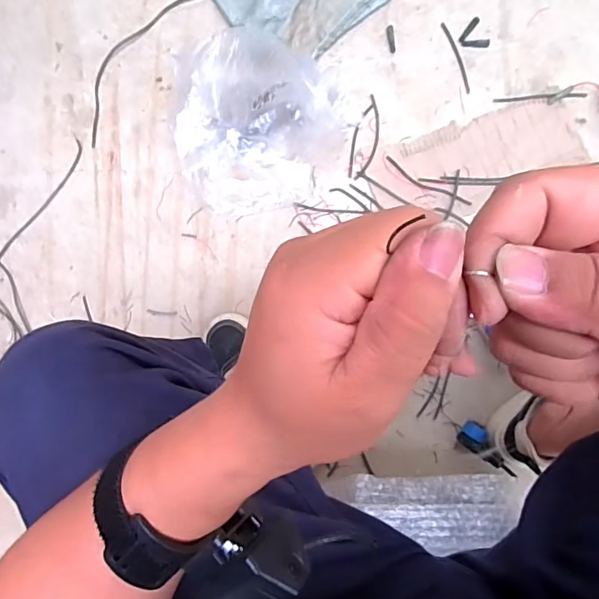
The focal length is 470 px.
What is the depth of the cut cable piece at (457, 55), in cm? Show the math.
Opposite edges: (444, 22), (470, 92)
Real span ≈ 11.3 cm
Apparent span = sqrt((470 - 444)^2 + (92 - 22)^2) = 75 px
Depth = focal length * real span / apparent span = 470 * 11.3 / 75 = 70.8 cm
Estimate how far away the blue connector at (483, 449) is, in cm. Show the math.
Opposite edges: (456, 438), (517, 475)
Real span ≈ 10.3 cm
Apparent span = sqrt((517 - 456)^2 + (475 - 438)^2) = 71 px
Depth = focal length * real span / apparent span = 470 * 10.3 / 71 = 68.2 cm
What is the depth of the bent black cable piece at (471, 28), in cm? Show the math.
Opposite edges: (457, 39), (489, 39)
Real span ≈ 4.9 cm
Apparent span = 489 - 457 = 32 px
Depth = focal length * real span / apparent span = 470 * 4.9 / 32 = 72.0 cm
